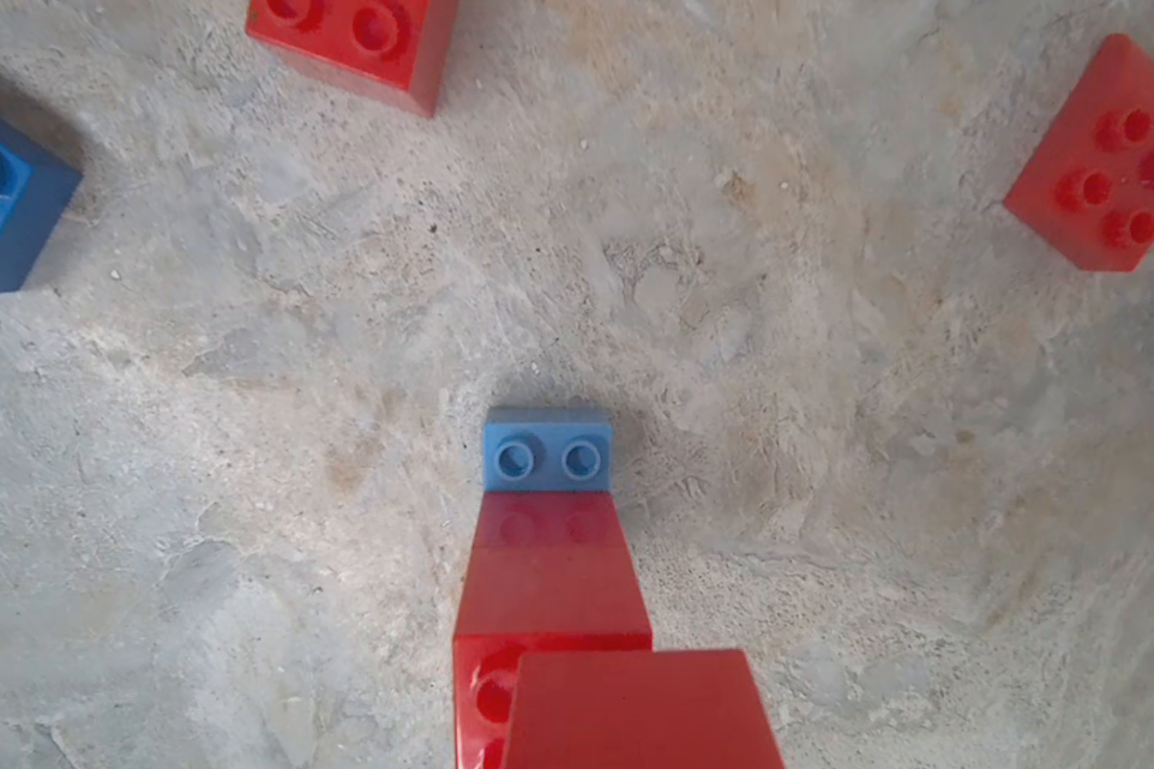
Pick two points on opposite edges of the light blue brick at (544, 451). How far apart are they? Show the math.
Physical size ~ 3.1 cm
Edges: (482, 451), (609, 451)
Size in the image = 609 - 482 = 127 px
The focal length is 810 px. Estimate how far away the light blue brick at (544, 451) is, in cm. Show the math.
Depth = focal length * physical size / size in the image = 810 * 3.1 / 127 = 19.8 cm
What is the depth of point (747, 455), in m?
0.227
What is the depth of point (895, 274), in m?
0.221
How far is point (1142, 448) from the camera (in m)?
0.242
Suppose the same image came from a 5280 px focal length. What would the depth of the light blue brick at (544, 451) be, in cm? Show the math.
Depth = focal length * physical size / size in the image = 5280 * 3.1 / 127 = 128.9 cm
